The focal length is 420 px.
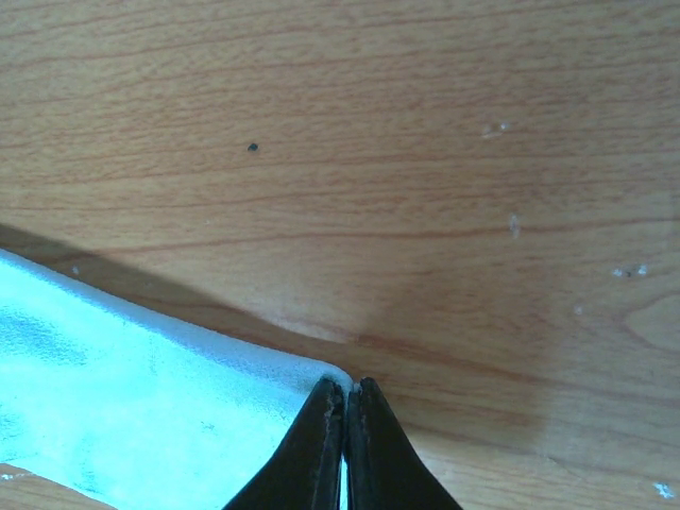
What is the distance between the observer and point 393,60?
81mm

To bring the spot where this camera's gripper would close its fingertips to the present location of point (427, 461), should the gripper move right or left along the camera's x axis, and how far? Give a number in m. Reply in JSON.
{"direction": "right", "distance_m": 0.019}

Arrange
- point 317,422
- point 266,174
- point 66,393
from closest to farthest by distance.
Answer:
1. point 317,422
2. point 266,174
3. point 66,393

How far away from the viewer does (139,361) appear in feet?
0.341

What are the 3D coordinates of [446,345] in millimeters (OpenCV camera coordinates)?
(23, 20, 90)

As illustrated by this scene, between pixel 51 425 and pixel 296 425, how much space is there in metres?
0.090

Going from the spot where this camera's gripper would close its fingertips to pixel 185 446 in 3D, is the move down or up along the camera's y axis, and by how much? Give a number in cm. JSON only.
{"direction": "down", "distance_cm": 1.8}

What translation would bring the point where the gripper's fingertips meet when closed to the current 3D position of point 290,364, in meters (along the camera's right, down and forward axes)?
(-0.013, -0.007, 0.001)

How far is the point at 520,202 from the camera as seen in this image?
81 millimetres

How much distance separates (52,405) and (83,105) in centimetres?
8.1

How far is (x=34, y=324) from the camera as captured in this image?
109mm

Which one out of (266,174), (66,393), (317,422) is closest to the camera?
(317,422)

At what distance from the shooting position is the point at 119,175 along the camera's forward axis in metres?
0.099

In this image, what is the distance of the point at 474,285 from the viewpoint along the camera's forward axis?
0.283ft

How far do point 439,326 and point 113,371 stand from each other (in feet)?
0.273

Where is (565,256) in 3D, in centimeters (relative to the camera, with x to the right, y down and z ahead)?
(4.5, 0.1, 8.1)

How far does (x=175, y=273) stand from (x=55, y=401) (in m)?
0.055

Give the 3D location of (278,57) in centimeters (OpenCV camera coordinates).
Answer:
(-1.3, -4.0, 8.6)

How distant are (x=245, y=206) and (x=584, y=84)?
71 mm

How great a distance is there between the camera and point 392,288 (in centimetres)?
9.0

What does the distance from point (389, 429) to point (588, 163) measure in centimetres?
6.1

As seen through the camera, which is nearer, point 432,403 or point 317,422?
point 317,422

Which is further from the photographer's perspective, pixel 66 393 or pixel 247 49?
pixel 66 393

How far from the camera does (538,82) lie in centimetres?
7.7

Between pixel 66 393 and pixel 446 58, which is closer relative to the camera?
pixel 446 58

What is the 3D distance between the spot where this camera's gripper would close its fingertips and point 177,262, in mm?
51

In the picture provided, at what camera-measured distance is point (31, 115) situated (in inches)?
3.96
